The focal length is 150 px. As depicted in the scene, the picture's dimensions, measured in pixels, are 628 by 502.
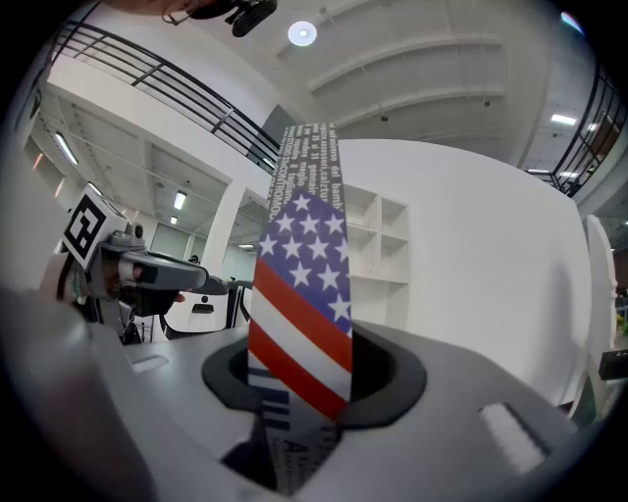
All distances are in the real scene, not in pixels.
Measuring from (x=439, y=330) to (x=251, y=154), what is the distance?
11.003 ft

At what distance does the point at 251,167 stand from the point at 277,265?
2.586 meters

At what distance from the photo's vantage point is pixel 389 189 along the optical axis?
1.378 m

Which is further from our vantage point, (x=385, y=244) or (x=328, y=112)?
(x=328, y=112)

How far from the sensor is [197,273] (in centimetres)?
15.2

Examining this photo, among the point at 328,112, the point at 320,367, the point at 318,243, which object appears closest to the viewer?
the point at 320,367

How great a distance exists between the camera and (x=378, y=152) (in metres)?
1.689

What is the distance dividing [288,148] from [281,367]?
0.137 m

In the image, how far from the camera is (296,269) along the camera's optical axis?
0.231 ft

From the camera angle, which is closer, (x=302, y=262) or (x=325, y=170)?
(x=302, y=262)

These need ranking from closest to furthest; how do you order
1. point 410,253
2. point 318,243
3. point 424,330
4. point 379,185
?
point 318,243 < point 424,330 < point 410,253 < point 379,185

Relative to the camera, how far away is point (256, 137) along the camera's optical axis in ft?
7.205

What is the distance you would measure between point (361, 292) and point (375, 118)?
15.036ft

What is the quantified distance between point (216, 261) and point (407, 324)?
2.076 metres

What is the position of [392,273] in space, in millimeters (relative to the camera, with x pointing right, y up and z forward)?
(641, -205, 1150)

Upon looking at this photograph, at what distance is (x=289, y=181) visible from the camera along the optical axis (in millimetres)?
91

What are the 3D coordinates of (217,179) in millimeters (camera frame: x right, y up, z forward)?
(-1550, 1089, 1978)

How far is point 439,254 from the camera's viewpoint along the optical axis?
96.3cm

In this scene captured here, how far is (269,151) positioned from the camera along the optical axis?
2.504 metres

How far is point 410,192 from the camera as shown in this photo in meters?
1.254

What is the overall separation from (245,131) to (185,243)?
4.835m

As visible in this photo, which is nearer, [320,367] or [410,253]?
[320,367]

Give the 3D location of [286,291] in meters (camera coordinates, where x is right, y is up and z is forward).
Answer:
(-0.013, -0.020, 0.066)
